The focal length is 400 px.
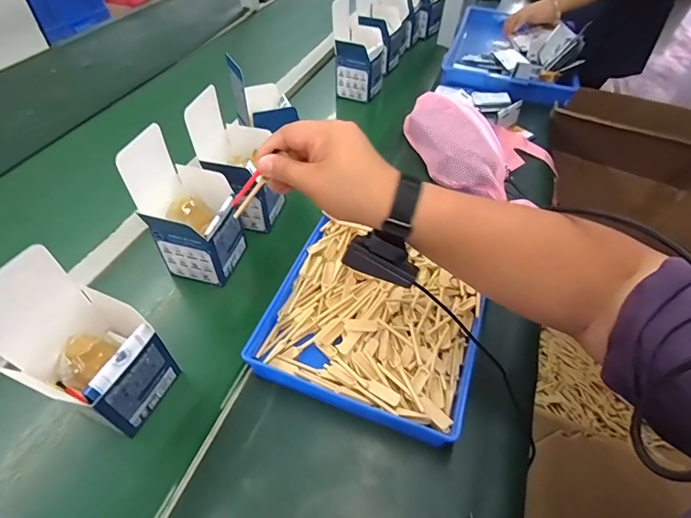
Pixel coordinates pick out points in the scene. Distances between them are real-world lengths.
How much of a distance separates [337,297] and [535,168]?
486 millimetres

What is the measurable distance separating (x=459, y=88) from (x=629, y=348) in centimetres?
73.2

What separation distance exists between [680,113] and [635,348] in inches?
47.06

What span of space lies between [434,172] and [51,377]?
0.583 metres

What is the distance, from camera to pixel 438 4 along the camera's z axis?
104.8 cm

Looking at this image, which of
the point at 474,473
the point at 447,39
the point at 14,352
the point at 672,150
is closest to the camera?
the point at 14,352

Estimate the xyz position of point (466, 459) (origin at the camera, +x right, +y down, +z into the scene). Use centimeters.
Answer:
(11.8, 19.6, 38.6)

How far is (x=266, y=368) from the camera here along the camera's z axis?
413 mm

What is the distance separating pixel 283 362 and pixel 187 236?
186mm

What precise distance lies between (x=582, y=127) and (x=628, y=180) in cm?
23.3

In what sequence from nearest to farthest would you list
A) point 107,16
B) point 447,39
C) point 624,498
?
point 624,498 < point 447,39 < point 107,16

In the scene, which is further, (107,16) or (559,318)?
(107,16)

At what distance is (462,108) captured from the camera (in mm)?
714

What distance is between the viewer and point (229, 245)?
1.705 ft

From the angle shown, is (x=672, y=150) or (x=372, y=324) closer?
(x=372, y=324)

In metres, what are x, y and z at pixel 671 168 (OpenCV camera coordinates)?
(0.682, -0.190, 0.829)

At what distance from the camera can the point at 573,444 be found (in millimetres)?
562

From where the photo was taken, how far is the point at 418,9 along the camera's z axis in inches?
40.78

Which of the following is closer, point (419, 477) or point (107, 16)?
point (419, 477)

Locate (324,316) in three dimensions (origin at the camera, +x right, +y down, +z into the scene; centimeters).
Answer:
(-2.5, 6.9, 47.7)

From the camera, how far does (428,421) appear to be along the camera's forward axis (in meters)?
0.380

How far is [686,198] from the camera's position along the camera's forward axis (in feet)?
2.976

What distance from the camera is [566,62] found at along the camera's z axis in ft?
2.933
